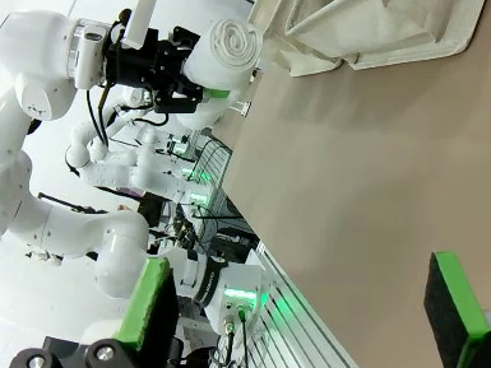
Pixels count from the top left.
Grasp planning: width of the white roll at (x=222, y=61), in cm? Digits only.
8.0

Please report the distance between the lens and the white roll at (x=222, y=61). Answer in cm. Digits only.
56.7

